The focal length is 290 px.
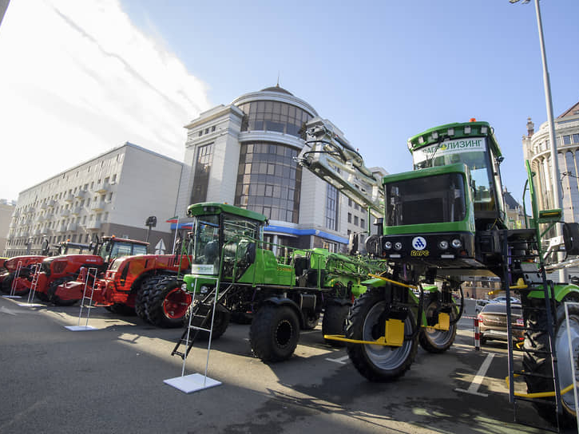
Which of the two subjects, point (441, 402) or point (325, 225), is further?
point (325, 225)

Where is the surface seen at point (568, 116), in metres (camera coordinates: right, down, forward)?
(55.47, -20.12, 55.57)

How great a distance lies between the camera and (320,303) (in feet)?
28.6

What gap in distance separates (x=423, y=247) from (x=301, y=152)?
4.03 m

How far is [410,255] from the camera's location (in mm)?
4302

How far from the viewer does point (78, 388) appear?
4.05 metres

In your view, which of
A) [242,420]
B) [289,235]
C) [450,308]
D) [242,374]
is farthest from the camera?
[289,235]

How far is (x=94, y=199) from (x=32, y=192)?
37.3m

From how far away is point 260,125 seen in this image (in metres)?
35.5

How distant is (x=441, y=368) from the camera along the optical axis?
5.93 m

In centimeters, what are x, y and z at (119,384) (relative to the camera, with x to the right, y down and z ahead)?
(-240, 238, 427)

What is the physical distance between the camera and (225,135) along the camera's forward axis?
3488 cm

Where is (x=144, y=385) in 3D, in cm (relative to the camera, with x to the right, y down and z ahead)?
(-205, 241, 428)

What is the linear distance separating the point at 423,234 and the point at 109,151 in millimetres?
45908

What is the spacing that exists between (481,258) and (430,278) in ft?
4.21

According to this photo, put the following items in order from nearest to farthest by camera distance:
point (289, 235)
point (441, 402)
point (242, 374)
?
point (441, 402)
point (242, 374)
point (289, 235)

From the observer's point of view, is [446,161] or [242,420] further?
[446,161]

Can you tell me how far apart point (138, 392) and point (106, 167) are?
43623 millimetres

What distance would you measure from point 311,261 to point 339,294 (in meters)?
1.90

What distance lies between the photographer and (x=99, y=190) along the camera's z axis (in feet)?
126

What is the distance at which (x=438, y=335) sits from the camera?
25.2 feet

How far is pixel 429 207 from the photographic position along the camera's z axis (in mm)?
4369

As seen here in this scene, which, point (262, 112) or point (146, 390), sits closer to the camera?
point (146, 390)
